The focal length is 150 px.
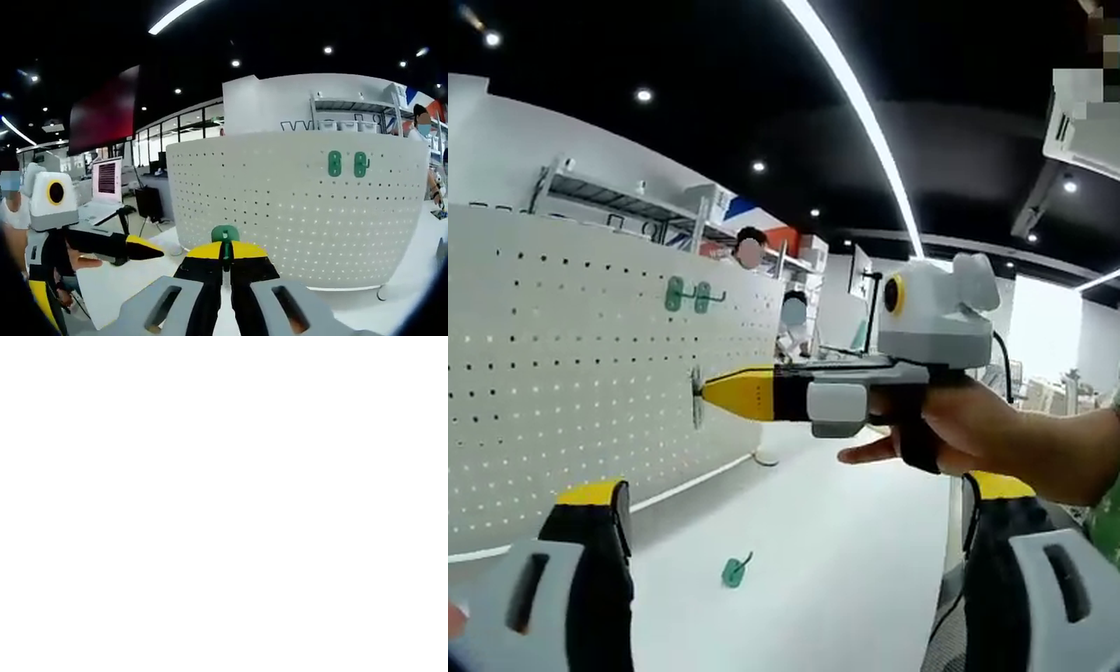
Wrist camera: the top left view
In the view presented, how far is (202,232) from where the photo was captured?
0.403 m

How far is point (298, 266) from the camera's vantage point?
0.261m

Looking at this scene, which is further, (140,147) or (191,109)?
(140,147)

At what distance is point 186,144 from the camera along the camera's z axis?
0.386 m

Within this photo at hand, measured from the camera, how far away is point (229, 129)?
9.071 feet

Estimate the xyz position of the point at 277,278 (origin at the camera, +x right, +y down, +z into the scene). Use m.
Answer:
(0.025, 0.051, 0.056)

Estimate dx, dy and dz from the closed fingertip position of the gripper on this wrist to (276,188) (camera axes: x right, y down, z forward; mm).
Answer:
(84, -26, 145)

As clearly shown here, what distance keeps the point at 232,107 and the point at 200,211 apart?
2662mm

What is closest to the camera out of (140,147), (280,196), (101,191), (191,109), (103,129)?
(280,196)

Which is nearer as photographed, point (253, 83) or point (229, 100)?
point (253, 83)

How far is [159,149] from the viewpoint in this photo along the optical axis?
5.133m

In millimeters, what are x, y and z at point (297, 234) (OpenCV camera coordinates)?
(144, 124, 259)

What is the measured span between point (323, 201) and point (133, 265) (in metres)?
0.564

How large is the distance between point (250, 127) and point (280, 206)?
8.165 feet

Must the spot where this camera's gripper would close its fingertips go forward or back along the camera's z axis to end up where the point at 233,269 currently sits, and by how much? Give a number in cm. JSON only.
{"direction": "back", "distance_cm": 5.9}

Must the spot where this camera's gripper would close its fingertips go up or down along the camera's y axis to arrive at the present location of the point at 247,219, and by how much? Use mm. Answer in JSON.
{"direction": "down", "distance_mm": 48}

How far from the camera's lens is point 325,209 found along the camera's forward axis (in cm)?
22.4

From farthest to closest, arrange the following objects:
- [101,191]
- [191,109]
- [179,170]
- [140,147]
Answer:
[140,147], [191,109], [101,191], [179,170]

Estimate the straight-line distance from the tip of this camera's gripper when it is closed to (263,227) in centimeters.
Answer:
19.4

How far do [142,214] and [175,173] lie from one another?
8.487ft

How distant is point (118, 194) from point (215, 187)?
22.26 inches

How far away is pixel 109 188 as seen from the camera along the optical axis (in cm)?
60.2

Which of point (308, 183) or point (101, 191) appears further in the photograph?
point (101, 191)

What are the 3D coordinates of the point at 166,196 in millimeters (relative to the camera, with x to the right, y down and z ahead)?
(-983, 378, 2273)

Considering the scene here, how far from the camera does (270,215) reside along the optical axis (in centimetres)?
28.7

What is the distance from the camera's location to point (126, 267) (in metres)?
0.333

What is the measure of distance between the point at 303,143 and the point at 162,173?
104.24 inches
